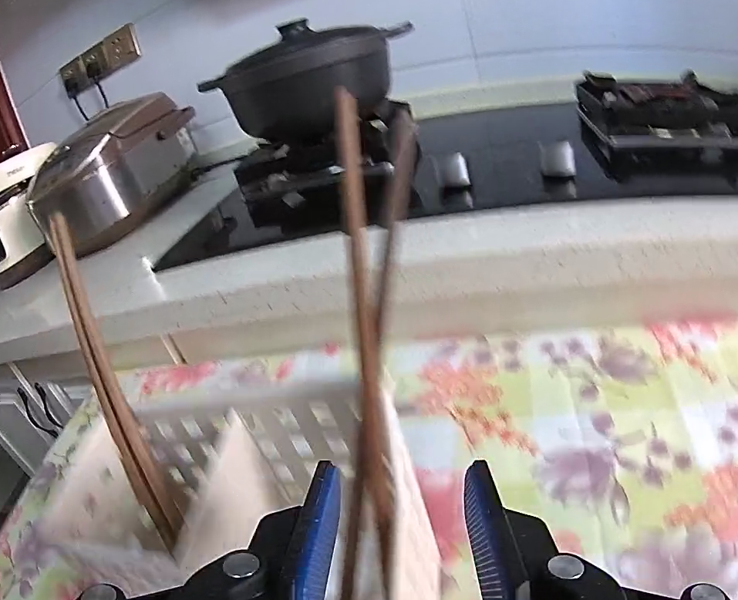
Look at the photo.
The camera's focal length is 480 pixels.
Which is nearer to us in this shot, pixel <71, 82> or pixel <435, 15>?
pixel <435, 15>
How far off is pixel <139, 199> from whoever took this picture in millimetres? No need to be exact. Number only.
729
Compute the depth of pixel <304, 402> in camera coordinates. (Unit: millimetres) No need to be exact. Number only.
191
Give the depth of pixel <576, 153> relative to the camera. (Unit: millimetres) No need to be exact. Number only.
480
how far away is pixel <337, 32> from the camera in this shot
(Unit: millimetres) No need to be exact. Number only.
524
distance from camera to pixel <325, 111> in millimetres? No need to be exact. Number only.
554
